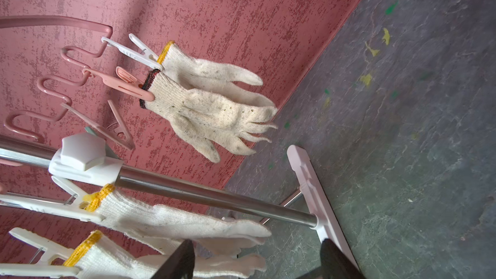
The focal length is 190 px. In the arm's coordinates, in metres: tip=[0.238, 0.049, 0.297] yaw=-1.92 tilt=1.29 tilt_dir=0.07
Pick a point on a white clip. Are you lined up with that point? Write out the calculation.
White clip: pixel (42, 268)
Where the gripper would land if lowered straight down: (447, 272)
Gap right in the image ≈ -0.151 m
Gap up in the image ≈ -0.006 m, after correcting for the viewing angle (in raw pixels, the point is above the landing spot)
Image right, in the arm's axes = (cos(yaw), sin(yaw)) = (cos(-1.92), sin(-1.92)) = (-0.342, -0.940)
Image up, in the arm's axes = (-sin(yaw), cos(yaw)) = (0.940, -0.342)
Move = gap right × image right + gap up × image up = -0.151 × (-0.342, -0.940) + (-0.006) × (0.940, -0.342) = (0.046, 0.144) m
Target = tip + move = (0.238, 0.049) + (0.046, 0.144) = (0.284, 0.193) m
Length of the move = √(0.046² + 0.144²) = 0.151 m
Lined up (within 0.02 m)? 0.151 ≥ 0.02, so no
